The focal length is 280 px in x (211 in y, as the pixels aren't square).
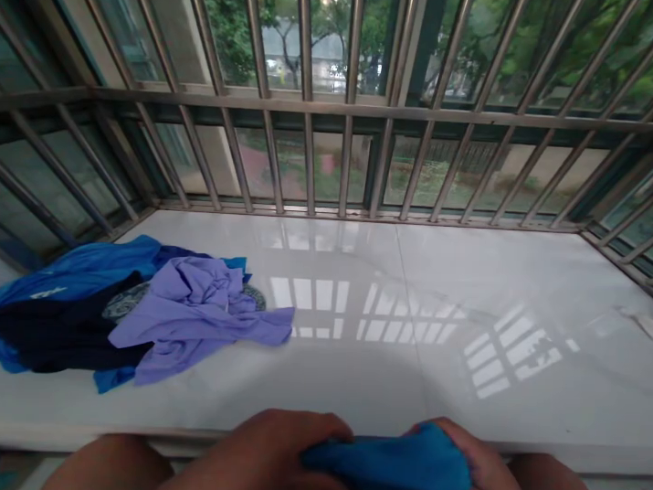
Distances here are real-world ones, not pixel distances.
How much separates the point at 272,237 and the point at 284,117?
20.34 inches

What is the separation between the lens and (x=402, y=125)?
28.22 inches

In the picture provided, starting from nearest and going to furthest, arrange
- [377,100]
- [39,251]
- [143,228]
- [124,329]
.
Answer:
[124,329] < [377,100] < [39,251] < [143,228]

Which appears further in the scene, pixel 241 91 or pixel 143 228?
pixel 143 228

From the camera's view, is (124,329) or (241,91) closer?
(124,329)

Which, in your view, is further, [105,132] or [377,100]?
[105,132]

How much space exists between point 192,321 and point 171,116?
683mm

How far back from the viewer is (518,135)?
0.66 meters

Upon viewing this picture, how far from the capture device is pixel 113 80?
2.271 feet

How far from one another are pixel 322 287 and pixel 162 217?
0.76 meters

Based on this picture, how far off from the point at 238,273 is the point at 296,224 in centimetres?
37.2

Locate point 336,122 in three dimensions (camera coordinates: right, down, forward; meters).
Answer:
(0.027, -0.416, 0.699)

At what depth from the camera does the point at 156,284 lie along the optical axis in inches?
20.86

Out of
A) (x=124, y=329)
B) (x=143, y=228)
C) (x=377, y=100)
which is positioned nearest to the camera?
(x=124, y=329)

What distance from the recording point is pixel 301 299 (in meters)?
1.46

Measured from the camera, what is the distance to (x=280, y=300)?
1457 millimetres

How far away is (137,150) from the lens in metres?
0.85

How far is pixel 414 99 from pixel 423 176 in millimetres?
4267

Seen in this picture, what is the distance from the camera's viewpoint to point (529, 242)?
90.5 cm

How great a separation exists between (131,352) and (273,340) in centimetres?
22.3

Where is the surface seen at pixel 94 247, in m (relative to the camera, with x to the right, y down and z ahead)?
(-0.524, 0.004, 0.706)

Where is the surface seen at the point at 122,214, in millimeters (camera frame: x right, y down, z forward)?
(-623, -126, 937)

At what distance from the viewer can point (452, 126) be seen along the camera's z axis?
660 millimetres
